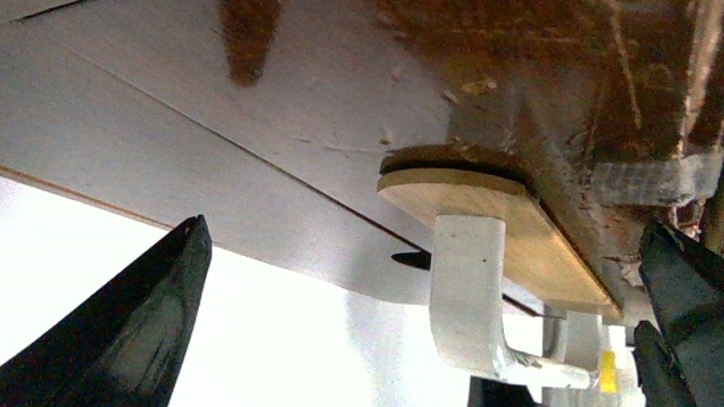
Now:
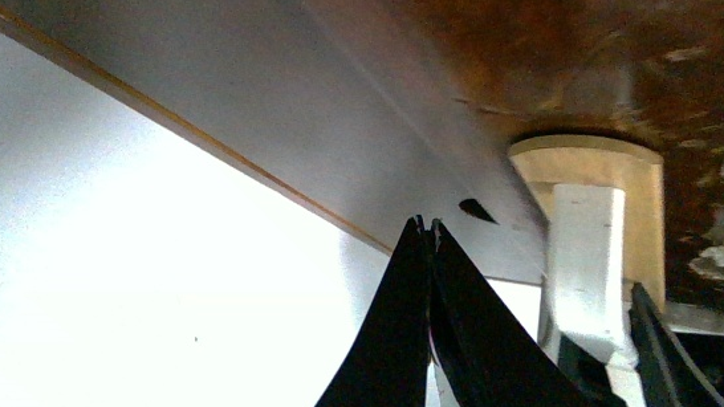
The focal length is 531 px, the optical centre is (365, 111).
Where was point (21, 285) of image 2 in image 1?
out of view
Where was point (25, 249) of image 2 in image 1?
out of view
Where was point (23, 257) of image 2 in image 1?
out of view
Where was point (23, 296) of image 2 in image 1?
out of view
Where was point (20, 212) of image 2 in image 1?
out of view
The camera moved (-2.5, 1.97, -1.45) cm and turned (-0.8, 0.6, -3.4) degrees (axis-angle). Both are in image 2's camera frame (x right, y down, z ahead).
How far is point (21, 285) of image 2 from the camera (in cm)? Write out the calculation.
In image 1: out of view, so can't triangulate
Estimated depth ≈ 14.4 cm
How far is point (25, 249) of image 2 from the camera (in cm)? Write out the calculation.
In image 1: out of view, so can't triangulate
Estimated depth ≈ 14.5 cm
